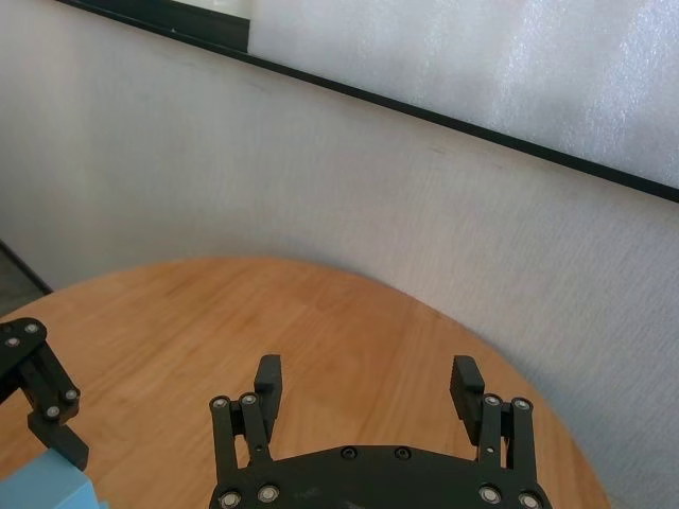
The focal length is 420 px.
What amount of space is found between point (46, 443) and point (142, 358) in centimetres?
21.7

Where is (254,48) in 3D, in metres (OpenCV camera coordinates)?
(-0.125, -0.306, 0.611)

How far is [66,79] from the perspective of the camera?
98.5 cm

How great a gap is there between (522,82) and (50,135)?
121.3 cm

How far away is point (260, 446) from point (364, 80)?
1.611ft

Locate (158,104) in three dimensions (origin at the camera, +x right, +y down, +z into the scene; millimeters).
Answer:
(-353, -298, 811)

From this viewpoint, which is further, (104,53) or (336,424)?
(104,53)

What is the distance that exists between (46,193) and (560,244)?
1.390 meters

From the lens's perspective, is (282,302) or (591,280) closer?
(591,280)

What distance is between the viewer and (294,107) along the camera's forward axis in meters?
0.625

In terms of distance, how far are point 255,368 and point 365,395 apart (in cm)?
11.4

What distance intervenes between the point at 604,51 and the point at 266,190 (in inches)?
19.69

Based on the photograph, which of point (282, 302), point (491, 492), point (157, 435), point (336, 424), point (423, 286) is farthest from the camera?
point (423, 286)

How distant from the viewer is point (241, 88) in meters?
0.676

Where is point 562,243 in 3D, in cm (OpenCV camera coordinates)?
(24.7, -1.5, 46.1)

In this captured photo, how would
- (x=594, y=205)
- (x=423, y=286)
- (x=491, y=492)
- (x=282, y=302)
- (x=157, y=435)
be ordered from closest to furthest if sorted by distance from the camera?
(x=491, y=492) → (x=157, y=435) → (x=594, y=205) → (x=282, y=302) → (x=423, y=286)

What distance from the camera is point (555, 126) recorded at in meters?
0.415

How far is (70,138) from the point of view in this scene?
1069mm

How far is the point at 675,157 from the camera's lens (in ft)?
1.203

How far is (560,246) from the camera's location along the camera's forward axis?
18.25 inches

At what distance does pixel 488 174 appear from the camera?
48.7cm

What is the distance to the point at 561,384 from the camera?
507 millimetres

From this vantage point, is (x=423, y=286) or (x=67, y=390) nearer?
(x=67, y=390)
